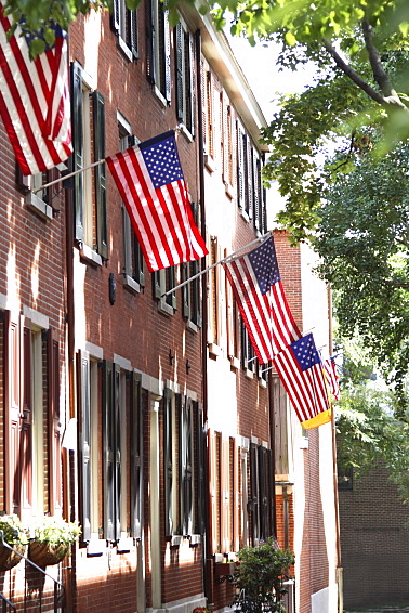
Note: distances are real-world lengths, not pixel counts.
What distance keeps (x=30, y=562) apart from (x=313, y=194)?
11003 millimetres

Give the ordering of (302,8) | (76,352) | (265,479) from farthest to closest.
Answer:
(265,479)
(76,352)
(302,8)

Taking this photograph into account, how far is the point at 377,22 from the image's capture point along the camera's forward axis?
1186 cm

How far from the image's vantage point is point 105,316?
729 inches

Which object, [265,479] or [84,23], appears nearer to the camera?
[84,23]

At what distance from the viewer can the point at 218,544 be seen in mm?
27261

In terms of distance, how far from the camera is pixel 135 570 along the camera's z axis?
65.3 ft

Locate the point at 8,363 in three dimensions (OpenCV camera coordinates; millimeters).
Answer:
(-1867, 540, 13795)

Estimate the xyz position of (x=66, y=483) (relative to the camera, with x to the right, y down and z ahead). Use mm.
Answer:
(-1525, 1956, 16051)

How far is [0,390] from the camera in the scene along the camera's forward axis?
1384 cm

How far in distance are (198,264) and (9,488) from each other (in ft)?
42.2

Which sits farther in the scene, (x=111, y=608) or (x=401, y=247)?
(x=401, y=247)

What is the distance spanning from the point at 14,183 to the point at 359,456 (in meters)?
39.2

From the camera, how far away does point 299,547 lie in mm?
36087

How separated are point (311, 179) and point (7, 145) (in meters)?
8.80

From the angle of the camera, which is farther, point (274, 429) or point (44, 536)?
point (274, 429)

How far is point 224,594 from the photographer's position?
27.3m

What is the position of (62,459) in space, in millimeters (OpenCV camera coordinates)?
(-1562, 1681, 15933)

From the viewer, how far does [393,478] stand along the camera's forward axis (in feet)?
149

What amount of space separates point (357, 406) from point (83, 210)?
34.8 m

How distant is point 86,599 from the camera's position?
55.3 ft

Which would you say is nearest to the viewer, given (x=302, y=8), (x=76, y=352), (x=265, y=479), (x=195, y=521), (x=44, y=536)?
(x=302, y=8)

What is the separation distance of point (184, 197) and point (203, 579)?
11596mm
